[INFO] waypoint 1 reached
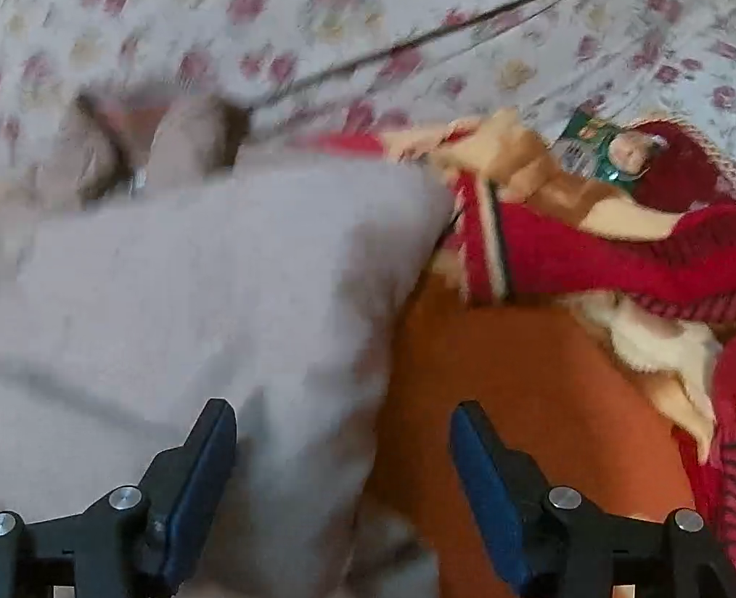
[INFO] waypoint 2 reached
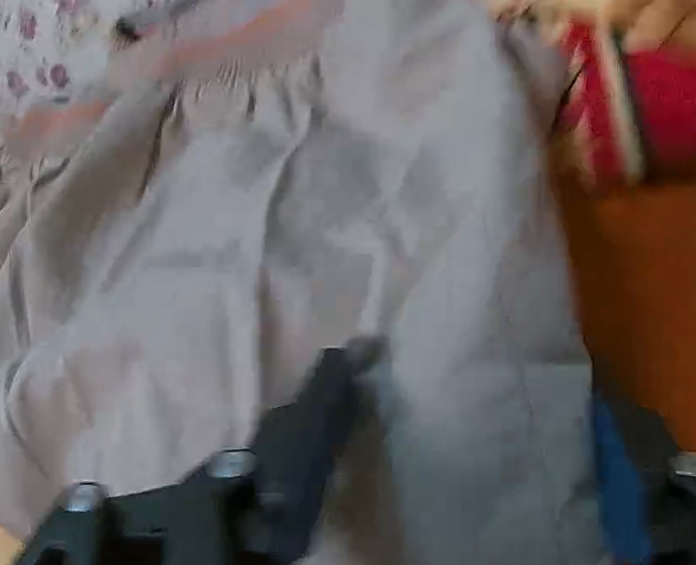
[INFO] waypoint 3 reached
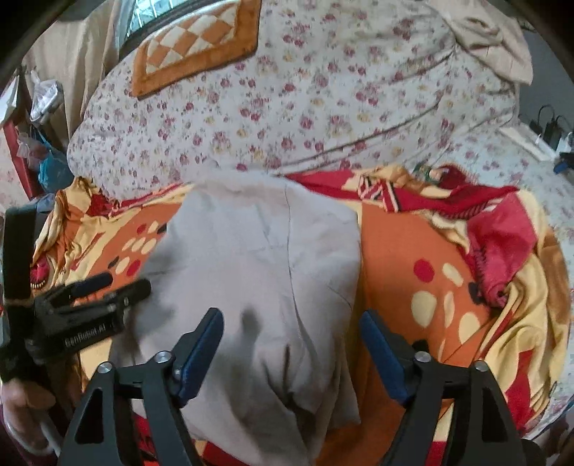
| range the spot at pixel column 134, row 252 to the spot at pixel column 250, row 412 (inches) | 14.2 |
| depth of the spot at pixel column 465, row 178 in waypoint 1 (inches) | 10.0 |
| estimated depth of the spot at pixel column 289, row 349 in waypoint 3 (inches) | 4.3 |
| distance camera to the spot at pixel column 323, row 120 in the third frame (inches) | 15.5 |
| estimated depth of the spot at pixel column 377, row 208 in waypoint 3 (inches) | 12.5 |
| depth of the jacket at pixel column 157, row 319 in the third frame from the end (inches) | 6.5 |
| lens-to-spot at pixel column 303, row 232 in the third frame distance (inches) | 7.4 |
